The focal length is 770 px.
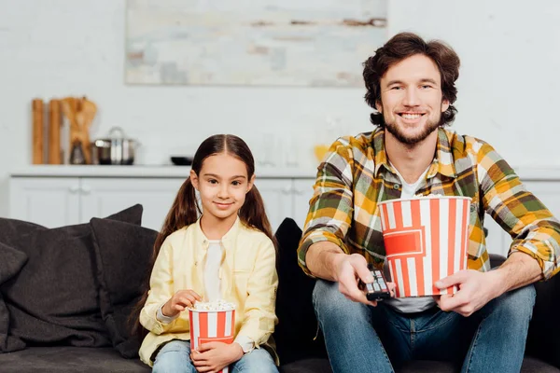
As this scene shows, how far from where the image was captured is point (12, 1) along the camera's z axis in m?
4.59

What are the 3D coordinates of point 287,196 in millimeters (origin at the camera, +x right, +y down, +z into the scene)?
(37, 52, 4086)

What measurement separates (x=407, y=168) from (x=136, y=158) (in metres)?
2.84

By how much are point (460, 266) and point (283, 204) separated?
2.65 metres

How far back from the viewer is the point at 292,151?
4.54 meters

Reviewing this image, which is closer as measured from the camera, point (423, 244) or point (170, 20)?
point (423, 244)

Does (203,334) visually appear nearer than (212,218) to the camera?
Yes

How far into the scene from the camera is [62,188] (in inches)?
161

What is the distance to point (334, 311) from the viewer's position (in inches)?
66.4

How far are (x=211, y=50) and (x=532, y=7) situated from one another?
6.42ft

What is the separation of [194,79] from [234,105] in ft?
0.94

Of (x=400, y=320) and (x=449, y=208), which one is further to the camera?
(x=400, y=320)

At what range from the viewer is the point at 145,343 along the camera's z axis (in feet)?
6.56

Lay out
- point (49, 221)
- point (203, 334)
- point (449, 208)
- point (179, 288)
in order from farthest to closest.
1. point (49, 221)
2. point (179, 288)
3. point (203, 334)
4. point (449, 208)

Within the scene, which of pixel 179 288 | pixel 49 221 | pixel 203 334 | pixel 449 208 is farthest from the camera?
pixel 49 221

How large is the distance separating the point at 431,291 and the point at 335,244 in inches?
15.2

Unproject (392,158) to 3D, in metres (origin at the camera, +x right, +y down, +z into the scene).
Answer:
(0.30, -0.07, 2.03)

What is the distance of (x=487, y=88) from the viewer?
4.70 metres

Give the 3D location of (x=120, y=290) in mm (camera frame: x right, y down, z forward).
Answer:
(-458, 300, 2227)

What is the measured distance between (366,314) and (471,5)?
134 inches

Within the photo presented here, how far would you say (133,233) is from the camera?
2307mm

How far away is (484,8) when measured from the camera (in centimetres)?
466

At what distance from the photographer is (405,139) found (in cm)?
198
